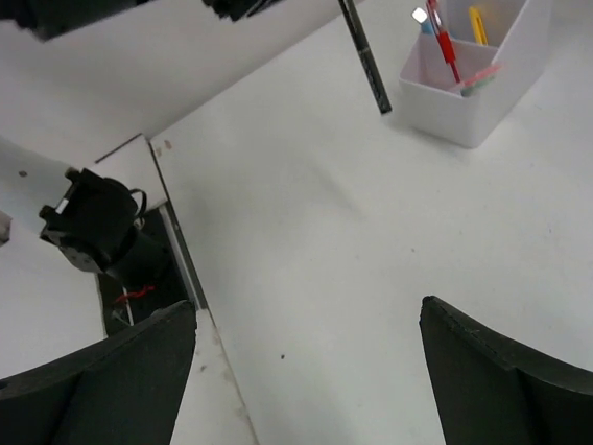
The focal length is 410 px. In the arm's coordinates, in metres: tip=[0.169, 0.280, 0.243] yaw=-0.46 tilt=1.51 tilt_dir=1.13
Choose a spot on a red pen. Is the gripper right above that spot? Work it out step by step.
Red pen: pixel (440, 30)
Going straight down, the gripper lands at: (410, 437)
Offset right in the picture: about 0.097 m
Offset up in the picture: about 0.348 m
Picture right, in the arm's axes = (cos(yaw), sin(yaw)) = (cos(-0.46), sin(-0.46)) = (0.896, -0.444)
Picture up, in the arm's axes = (-sin(yaw), cos(yaw)) = (0.444, 0.896)
Move = offset right * picture right + offset up * picture up = 0.097 * (0.896, -0.444) + 0.348 * (0.444, 0.896) = (0.241, 0.269) m
New position = tip + move = (0.169, 0.280) + (0.241, 0.269) = (0.410, 0.549) m
Length of the move = sqrt(0.241^2 + 0.269^2) = 0.361 m
Lined up (within 0.02 m)? 0.361 >= 0.02, so no
